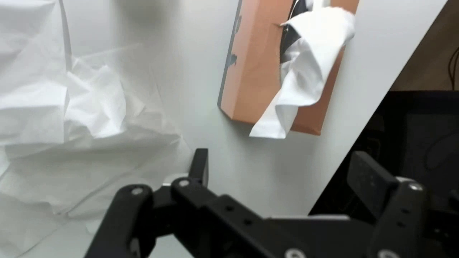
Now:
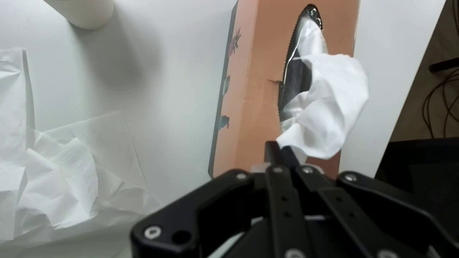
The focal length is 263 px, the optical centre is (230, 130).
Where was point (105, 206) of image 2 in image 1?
[132, 124]
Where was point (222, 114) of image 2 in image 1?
[232, 52]
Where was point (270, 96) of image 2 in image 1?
[274, 39]
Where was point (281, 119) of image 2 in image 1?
[281, 61]
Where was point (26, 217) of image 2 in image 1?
[71, 127]
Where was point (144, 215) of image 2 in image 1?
[162, 134]
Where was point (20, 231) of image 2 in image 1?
[68, 137]
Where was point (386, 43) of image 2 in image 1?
out of view
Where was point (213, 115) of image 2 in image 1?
[225, 52]
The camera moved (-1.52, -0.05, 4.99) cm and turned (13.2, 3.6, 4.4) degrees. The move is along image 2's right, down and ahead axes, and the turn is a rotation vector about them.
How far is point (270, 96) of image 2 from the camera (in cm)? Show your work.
Match in image 1: (274, 39)
Lens distortion: small
Corrected for the turn = (274, 39) rotated by (-13.2, -3.6, -4.4) degrees = (251, 101)
Parallax in x = 251 - 270 = -19 px
Pixels from centre = 251 - 230 = 21 px
Depth = (focal length * move right - pixels from centre * move ahead) / parallax = (263 * (-1.52) - 21 * 4.99) / (-19) = (-399.76 - 104.79) / (-19) = -504.55 / (-19) = 26.6 cm
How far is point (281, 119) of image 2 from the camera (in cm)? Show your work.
Match in image 1: (281, 61)
Lens distortion: small
Corrected for the turn = (281, 61) rotated by (-13.2, -3.6, -4.4) degrees = (260, 121)
Parallax in x = 260 - 281 = -21 px
Pixels from centre = 260 - 230 = 30 px
Depth = (focal length * move right - pixels from centre * move ahead) / parallax = (263 * (-1.52) - 30 * 4.99) / (-21) = (-399.76 - 149.7) / (-21) = -549.46 / (-21) = 26.2 cm
